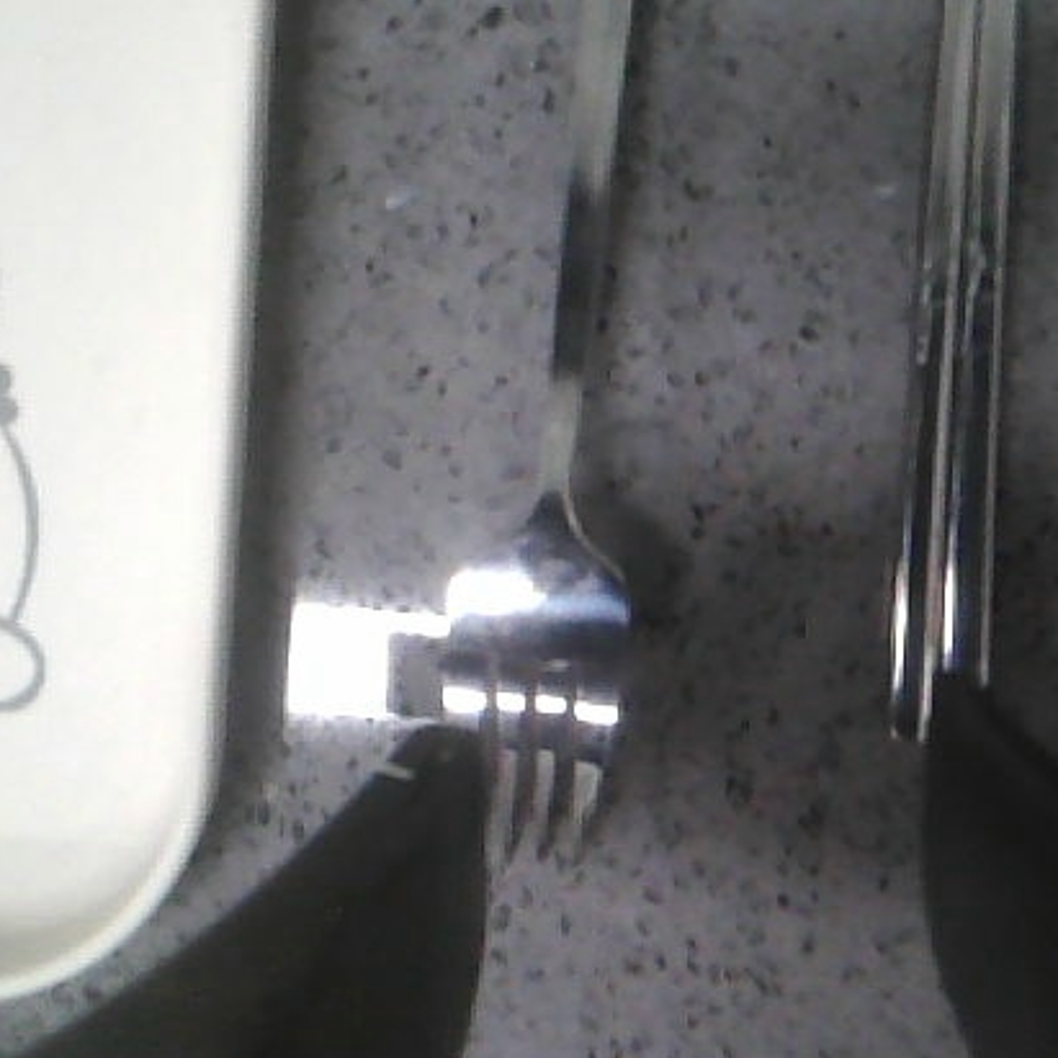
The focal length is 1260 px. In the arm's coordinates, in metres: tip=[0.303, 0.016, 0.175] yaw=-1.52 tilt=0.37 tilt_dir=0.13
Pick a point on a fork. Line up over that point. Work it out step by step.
Fork: pixel (531, 662)
Going straight down, the gripper lands at: (730, 690)
Offset right in the image ≈ -0.027 m
Offset up in the image ≈ 0.006 m
Image right, in the arm's axes = (cos(yaw), sin(yaw)) = (cos(-1.52), sin(-1.52)) = (0.051, -0.999)
Image up, in the arm's axes = (-sin(yaw), cos(yaw)) = (0.999, 0.051)
Move = offset right * image right + offset up * image up = -0.027 * (0.051, -0.999) + 0.006 * (0.999, 0.051) = (0.005, 0.027) m
Target = tip + move = (0.303, 0.016) + (0.005, 0.027) = (0.308, 0.043) m
Distance to move = sqrt(0.005^2 + 0.027^2) = 0.027 m
Already lined up (within 0.02 m)? 0.027 >= 0.02, so no
